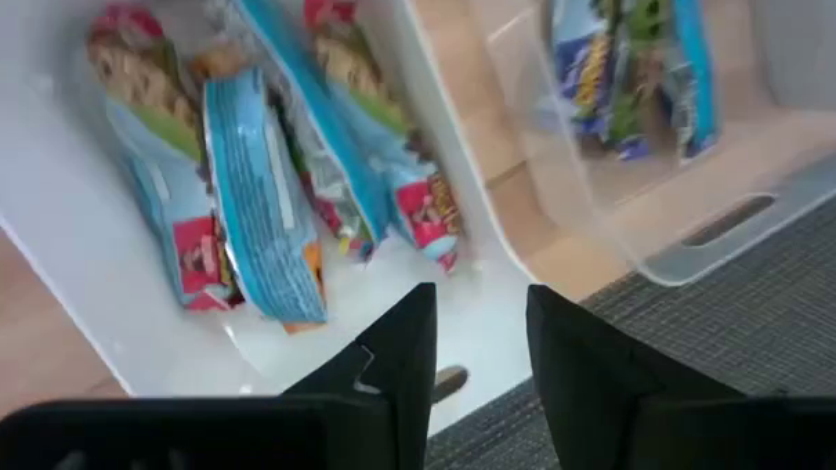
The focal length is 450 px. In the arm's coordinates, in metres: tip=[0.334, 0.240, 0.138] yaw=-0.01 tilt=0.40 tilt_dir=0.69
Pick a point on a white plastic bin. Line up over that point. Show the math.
White plastic bin: pixel (789, 20)
Where the gripper would land: (390, 243)
Gap right in the image ≈ 0.232 m
Gap up in the image ≈ 0.123 m
Image right, in the arm's axes = (cos(yaw), sin(yaw)) = (cos(-0.01), sin(-0.01)) = (1.000, -0.010)
Image up, in the arm's axes = (-sin(yaw), cos(yaw)) = (0.010, 1.000)
Move = gap right · image right + gap up · image up = 0.232 · (1.000, -0.010) + 0.123 · (0.010, 1.000) = (0.233, 0.121) m
New position = tip + move = (0.334, 0.240) + (0.233, 0.121) = (0.567, 0.361) m
Distance to move = √(0.233² + 0.121²) = 0.263 m
Already lined up (within 0.02 m)? 0.263 ≥ 0.02, so no
